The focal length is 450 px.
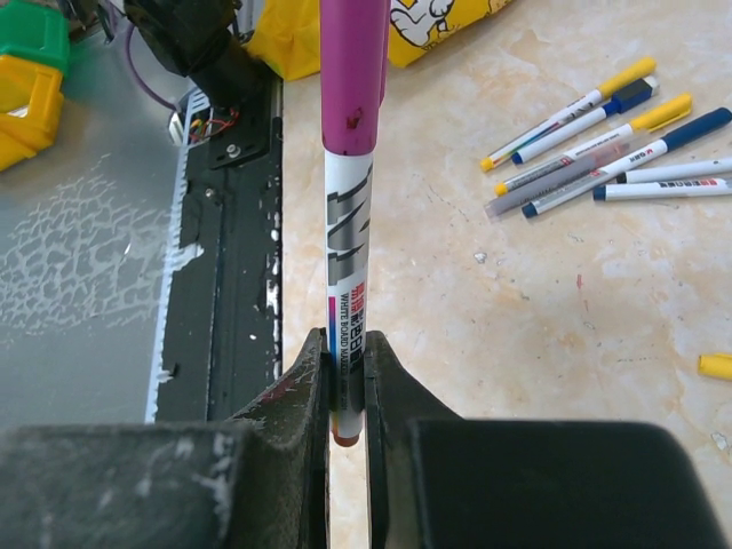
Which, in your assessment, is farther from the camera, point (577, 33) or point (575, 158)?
point (577, 33)

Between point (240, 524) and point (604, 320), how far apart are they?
29.0cm

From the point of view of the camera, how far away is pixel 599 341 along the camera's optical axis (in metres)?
0.272

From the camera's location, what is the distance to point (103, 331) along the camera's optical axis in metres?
0.434

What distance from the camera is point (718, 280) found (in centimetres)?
26.1

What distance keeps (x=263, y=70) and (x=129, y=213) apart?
21.7 cm

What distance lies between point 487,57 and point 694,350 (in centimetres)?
28.8

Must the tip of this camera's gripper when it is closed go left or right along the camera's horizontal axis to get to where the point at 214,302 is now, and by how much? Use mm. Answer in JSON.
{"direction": "left", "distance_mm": 130}

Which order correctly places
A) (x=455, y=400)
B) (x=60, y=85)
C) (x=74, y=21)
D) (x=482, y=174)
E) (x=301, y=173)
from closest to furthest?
1. (x=455, y=400)
2. (x=482, y=174)
3. (x=301, y=173)
4. (x=60, y=85)
5. (x=74, y=21)

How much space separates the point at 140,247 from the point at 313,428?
45.4 cm

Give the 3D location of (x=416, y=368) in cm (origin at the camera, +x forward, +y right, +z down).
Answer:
(31.0, 3.5, 6.2)

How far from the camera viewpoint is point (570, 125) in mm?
329

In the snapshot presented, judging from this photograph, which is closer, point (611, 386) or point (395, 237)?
point (611, 386)

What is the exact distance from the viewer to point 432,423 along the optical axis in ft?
0.117

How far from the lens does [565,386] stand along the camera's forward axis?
0.887ft

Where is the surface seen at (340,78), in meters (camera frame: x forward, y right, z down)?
(0.079, -0.005, -0.035)

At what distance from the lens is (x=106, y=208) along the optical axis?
0.514m

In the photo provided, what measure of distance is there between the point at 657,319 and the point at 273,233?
30.1cm

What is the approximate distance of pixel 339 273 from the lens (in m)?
0.105

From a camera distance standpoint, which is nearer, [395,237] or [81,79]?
[395,237]

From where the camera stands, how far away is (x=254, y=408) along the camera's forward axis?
0.278ft

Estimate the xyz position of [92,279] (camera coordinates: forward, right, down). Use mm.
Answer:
(470, -290, 1)

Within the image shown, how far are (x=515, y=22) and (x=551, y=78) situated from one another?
0.079 m

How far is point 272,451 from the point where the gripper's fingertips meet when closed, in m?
0.107

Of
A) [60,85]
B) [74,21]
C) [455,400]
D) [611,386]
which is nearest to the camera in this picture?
[611,386]

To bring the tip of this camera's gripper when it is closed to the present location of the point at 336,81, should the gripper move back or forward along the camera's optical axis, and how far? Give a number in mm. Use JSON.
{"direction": "back", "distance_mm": 70}

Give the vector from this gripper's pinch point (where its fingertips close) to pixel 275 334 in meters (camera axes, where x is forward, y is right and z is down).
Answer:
(0.214, -0.070, 0.025)
